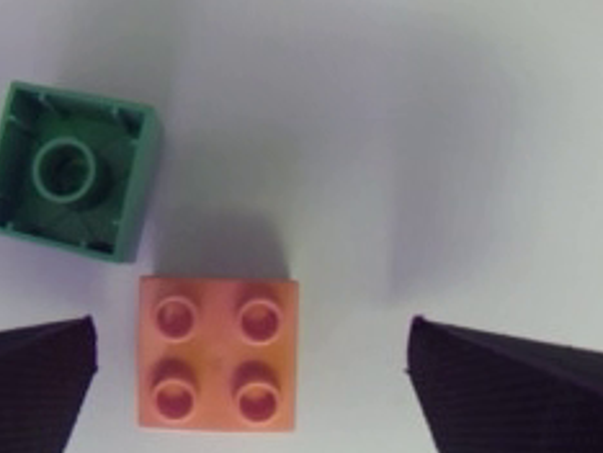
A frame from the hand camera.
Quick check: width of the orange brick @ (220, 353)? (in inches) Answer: Approximately 1.2 in.
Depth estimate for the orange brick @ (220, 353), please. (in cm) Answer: Depth: 11.1 cm.
